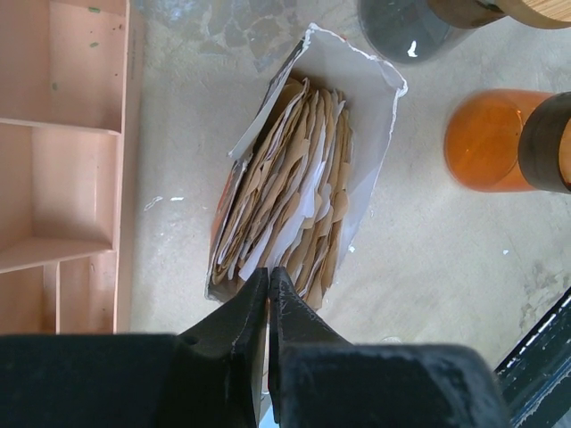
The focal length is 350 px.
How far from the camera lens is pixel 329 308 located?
0.326 m

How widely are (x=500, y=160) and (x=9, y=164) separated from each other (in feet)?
1.084

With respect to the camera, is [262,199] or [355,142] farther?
[355,142]

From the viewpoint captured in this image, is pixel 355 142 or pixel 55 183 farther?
pixel 55 183

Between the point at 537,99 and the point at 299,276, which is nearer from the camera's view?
the point at 299,276

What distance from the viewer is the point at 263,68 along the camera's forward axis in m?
0.269

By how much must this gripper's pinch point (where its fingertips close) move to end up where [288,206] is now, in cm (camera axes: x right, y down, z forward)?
(0.8, -3.0, 1.3)

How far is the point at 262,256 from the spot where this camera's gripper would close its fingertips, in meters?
0.014

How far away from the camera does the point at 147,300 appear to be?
0.960ft

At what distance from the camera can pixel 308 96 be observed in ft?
0.617

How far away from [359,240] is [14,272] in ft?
0.850

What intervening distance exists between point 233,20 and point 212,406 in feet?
0.896

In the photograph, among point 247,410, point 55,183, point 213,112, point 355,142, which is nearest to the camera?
point 247,410

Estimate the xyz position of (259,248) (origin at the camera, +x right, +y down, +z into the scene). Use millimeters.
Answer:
(-14, 14, 159)

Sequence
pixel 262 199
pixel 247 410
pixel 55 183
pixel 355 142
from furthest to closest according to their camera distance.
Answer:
pixel 55 183, pixel 355 142, pixel 262 199, pixel 247 410

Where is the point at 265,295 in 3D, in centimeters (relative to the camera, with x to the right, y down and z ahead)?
(-0.8, 2.5, 11.2)

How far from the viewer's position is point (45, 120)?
0.239 m

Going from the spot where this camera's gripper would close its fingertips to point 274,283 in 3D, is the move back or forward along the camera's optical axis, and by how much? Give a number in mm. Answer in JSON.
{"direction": "back", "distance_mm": 27}

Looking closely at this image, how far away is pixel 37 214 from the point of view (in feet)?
0.776

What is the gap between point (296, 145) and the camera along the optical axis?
16.9 centimetres

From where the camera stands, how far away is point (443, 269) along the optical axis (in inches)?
13.38

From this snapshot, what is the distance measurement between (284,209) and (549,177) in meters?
0.180

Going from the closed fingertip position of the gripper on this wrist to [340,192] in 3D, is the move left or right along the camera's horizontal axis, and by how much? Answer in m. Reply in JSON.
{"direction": "right", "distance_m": 0.034}

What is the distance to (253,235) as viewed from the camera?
159mm

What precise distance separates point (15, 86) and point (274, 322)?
8.67 inches

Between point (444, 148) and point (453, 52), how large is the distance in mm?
81

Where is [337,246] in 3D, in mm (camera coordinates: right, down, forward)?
(24, 15, 174)
